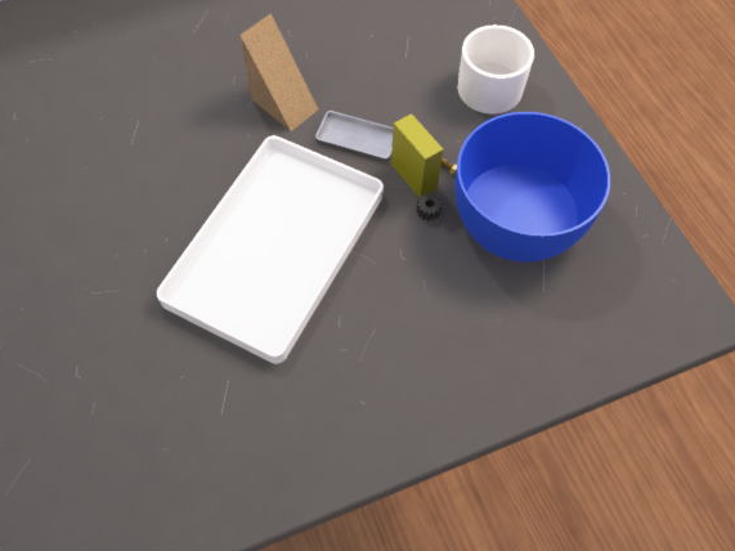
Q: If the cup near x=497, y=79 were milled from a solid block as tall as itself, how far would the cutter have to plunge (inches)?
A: 2.5 inches
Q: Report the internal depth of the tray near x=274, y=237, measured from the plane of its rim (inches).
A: 0.7 inches
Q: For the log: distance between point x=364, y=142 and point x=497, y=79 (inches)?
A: 7.2 inches
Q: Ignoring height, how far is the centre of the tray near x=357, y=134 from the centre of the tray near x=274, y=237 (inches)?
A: 7.4 inches
